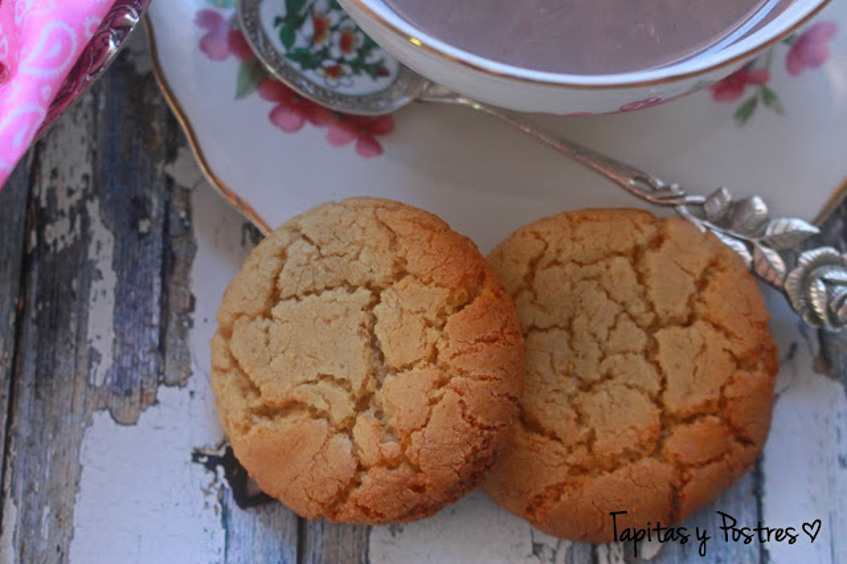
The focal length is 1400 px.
From the camera, how far is the round cookie at pixel (630, 371)? [cm] No need to be exact. Number only.
29
How far is the round cookie at pixel (630, 371) to the point at (704, 25)? [cm] No need to be exact. Number only.
7
Not the pixel distance, the real one: how far is the point at (233, 391) from the point at (645, 130)? [cm] No need to be exact. Number only.
11
